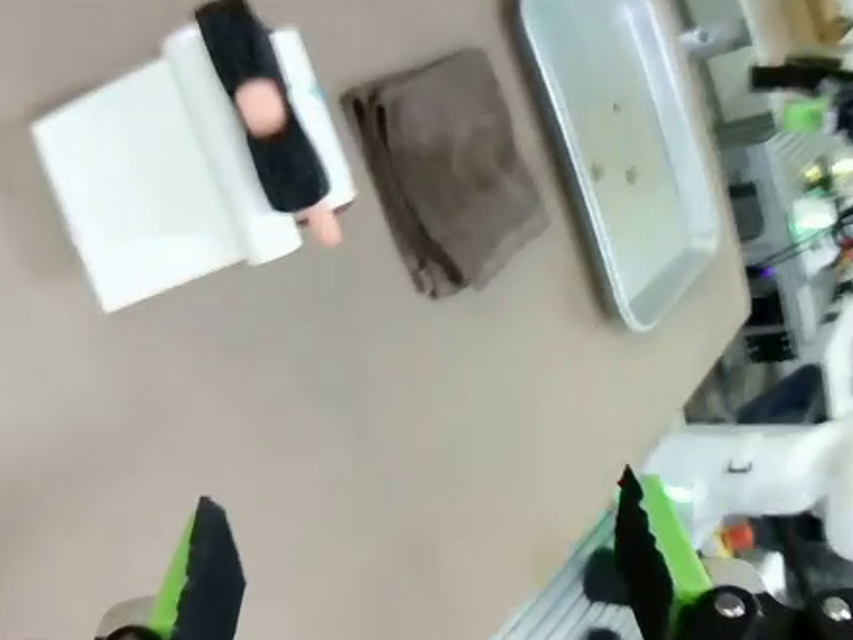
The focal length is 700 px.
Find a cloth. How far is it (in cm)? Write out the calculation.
Location: (461, 202)
Edges: (412, 70), (490, 279)
Span in the image = √((490 - 412)² + (279 - 70)²) = 223 px
Real span ≈ 16.3 cm
Distance = focal length · real span / span in the image = 700 · 16.3 / 223 = 51.2 cm
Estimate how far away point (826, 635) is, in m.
0.09
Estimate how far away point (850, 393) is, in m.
2.00
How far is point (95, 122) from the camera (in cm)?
29.7
